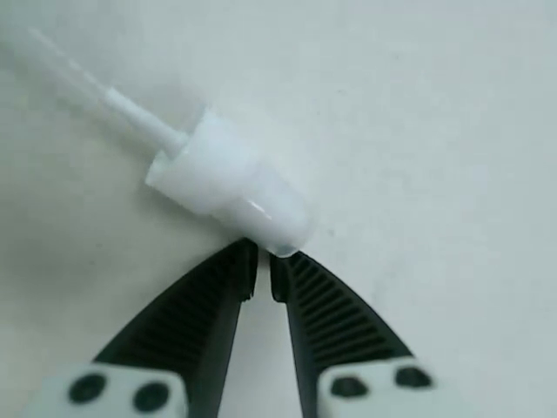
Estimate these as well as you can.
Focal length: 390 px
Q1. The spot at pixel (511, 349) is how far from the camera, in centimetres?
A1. It's about 16 cm away.

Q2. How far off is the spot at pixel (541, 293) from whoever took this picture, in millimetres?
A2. 159 mm.

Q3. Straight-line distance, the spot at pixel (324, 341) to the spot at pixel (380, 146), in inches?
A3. 3 in

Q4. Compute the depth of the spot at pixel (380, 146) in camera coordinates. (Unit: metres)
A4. Looks like 0.13 m.

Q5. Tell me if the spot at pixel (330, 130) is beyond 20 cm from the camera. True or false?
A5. false

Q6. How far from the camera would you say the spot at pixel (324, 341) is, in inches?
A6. Approximately 4 in.

